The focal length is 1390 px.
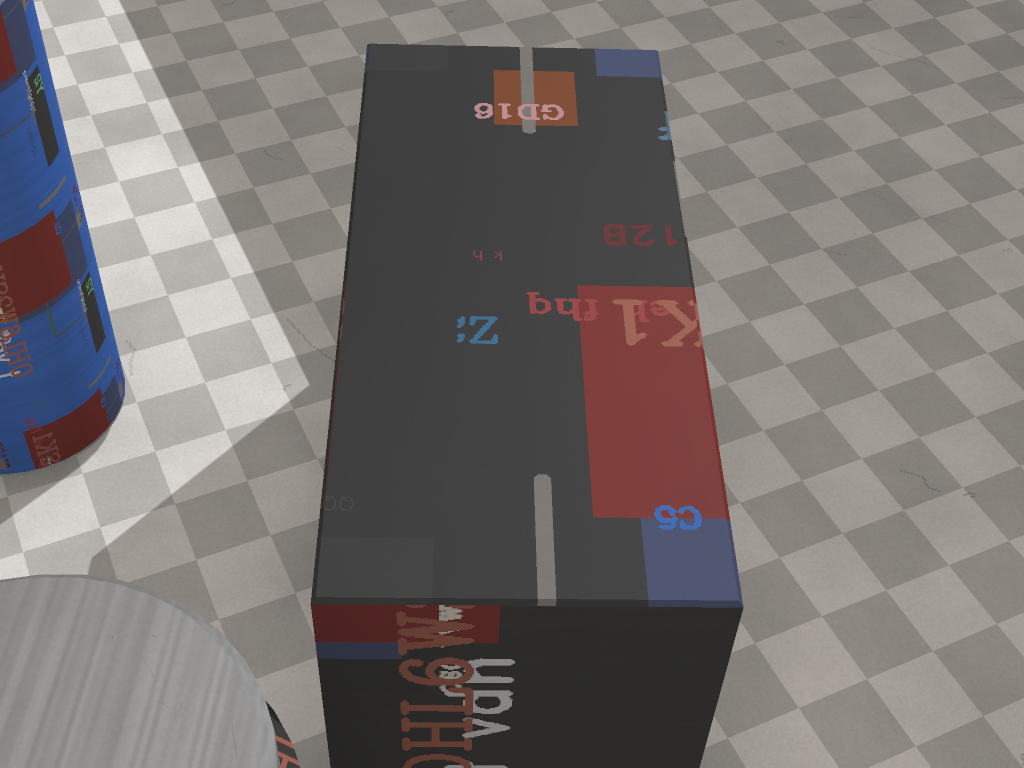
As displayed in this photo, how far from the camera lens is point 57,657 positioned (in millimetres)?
206

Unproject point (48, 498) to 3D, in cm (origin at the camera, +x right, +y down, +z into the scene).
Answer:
(-11.7, 2.9, 35.3)

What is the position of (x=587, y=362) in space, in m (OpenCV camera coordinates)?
(0.014, -0.004, 0.259)

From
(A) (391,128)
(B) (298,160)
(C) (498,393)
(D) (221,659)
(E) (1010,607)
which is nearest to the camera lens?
(D) (221,659)

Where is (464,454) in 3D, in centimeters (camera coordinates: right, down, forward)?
(-0.8, 1.2, 24.3)

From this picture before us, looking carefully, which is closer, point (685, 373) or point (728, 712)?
point (685, 373)

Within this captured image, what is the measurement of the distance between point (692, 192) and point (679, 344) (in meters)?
0.192

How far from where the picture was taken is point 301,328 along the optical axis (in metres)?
0.398

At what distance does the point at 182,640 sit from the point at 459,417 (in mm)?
65

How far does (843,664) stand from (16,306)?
0.682 feet

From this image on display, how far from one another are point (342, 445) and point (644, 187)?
0.094m

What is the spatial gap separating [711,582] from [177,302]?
0.742 ft

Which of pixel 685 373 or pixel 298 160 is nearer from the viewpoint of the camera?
pixel 685 373

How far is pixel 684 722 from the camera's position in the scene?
9.85 inches

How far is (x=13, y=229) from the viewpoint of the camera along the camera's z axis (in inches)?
11.92

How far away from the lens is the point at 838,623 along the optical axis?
33.5 cm

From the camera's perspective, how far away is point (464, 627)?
22.7 centimetres

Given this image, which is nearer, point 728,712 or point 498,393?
point 498,393

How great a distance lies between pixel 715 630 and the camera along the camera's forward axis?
229mm

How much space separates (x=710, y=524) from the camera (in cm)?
23.4

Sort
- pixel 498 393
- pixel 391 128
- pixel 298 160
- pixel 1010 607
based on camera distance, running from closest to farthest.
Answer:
pixel 498 393
pixel 391 128
pixel 1010 607
pixel 298 160

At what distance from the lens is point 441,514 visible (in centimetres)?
23.4

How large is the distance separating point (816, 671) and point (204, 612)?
0.145 meters
